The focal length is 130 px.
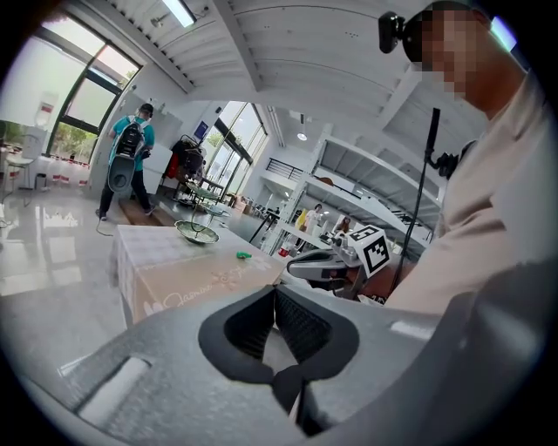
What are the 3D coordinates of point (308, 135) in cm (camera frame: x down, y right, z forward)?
(-424.1, 158.4, 579.8)

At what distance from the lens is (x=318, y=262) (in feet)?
0.760

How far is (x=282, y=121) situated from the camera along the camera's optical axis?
5.490m

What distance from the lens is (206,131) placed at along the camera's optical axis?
3.087m

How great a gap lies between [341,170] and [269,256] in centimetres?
127.6

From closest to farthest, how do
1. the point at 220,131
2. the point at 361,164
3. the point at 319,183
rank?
1. the point at 319,183
2. the point at 361,164
3. the point at 220,131

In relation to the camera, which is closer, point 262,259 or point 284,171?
point 262,259

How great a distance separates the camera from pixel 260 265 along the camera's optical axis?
0.751m

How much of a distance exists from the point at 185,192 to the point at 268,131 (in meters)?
5.181

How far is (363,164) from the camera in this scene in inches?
42.22

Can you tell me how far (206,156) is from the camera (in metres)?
3.851

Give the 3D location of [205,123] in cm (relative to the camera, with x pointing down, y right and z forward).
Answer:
(-271.1, -196.2, 291.4)

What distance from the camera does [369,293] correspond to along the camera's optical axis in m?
0.234

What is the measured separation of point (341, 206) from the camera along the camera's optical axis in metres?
1.312

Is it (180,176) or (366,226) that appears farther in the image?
(180,176)

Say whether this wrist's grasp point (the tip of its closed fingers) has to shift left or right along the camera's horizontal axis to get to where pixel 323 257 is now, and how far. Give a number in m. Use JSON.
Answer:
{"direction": "right", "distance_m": 0.096}

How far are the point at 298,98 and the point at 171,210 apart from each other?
9.180ft

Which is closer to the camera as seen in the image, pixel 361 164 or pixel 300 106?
pixel 361 164

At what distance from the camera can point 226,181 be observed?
545.8 cm

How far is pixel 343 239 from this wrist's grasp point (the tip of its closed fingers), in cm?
20.1

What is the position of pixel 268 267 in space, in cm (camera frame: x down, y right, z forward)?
(28.7, -4.4, 77.5)

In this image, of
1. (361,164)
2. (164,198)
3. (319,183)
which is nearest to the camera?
(319,183)

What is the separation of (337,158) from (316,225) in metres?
0.758

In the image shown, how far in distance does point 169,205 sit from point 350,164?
310.0 centimetres

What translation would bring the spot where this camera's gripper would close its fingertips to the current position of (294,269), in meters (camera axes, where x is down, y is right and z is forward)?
(0.035, 0.025, 0.120)

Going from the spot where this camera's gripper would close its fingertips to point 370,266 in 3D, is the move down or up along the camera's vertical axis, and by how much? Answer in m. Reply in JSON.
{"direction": "down", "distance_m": 0.028}

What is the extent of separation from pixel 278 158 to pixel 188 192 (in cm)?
513.9
